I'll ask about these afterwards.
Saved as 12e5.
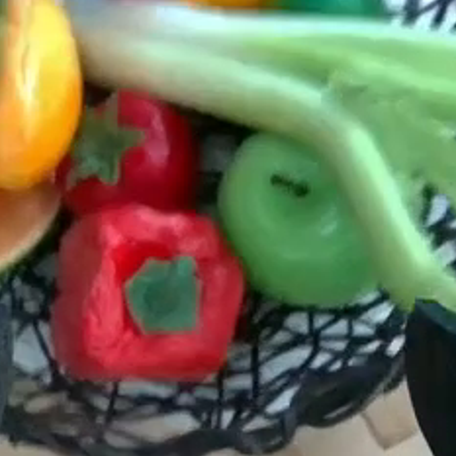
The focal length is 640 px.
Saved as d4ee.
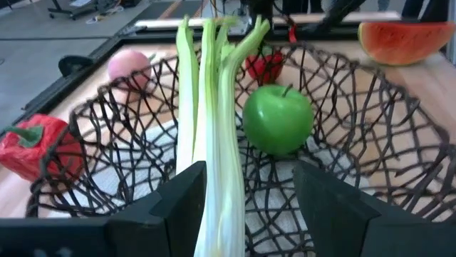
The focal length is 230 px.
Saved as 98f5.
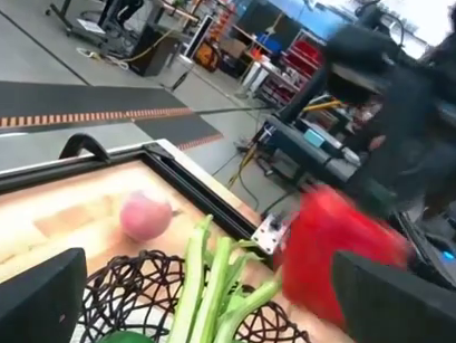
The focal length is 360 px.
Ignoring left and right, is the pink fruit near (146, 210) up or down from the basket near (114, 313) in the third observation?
up
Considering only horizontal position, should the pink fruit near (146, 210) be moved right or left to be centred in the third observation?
right
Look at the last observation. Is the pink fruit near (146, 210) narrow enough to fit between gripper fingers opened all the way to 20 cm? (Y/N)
Y
